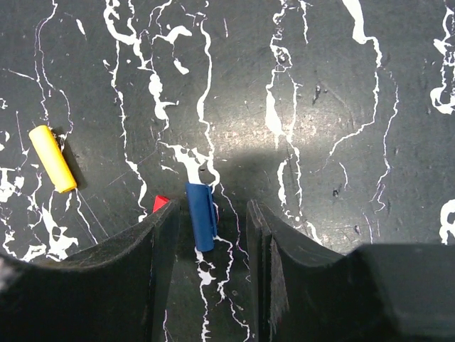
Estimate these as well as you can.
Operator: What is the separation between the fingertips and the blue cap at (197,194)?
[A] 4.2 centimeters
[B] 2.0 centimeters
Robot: B
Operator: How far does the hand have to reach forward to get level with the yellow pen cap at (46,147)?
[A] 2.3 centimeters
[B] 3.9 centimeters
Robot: B
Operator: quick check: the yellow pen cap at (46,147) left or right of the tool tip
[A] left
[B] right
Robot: A
